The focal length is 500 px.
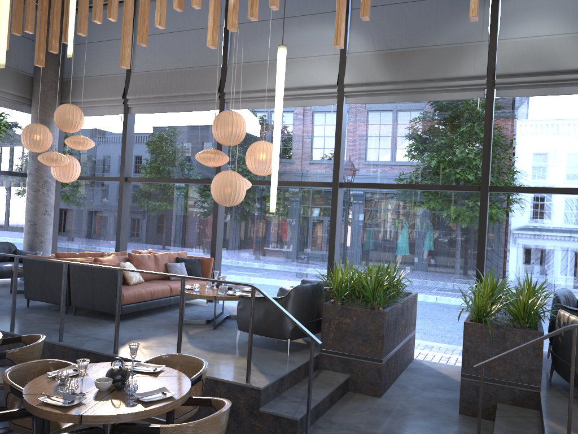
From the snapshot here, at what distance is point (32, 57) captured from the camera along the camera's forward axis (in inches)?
381

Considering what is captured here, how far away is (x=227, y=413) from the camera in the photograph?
318 centimetres

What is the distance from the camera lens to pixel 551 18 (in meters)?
6.30

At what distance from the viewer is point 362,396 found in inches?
205

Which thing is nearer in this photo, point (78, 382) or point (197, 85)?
point (78, 382)

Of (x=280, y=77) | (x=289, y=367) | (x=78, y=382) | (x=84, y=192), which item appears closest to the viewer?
(x=280, y=77)

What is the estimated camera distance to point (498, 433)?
4016mm

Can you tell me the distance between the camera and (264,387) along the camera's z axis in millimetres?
4285

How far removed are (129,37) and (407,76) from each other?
3702mm

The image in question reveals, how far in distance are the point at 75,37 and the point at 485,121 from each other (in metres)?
7.82

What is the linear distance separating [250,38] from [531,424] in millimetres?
6621

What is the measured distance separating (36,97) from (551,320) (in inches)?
363

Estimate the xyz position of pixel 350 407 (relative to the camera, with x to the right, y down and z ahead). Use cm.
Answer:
(60, 186, 490)

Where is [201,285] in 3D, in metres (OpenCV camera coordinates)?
(-1.26, 0.98, 7.18)

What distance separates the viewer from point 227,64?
8285 mm

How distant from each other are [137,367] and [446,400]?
3227 mm

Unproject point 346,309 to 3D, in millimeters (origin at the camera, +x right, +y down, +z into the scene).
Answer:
(617, 1000, 5393)

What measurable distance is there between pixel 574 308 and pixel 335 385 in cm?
271

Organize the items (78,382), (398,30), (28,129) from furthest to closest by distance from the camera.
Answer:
(28,129) > (398,30) > (78,382)

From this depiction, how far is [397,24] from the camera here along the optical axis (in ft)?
23.4

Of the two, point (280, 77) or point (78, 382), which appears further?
point (78, 382)

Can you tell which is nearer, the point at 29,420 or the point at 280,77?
the point at 280,77

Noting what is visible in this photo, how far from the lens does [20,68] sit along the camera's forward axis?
31.0ft
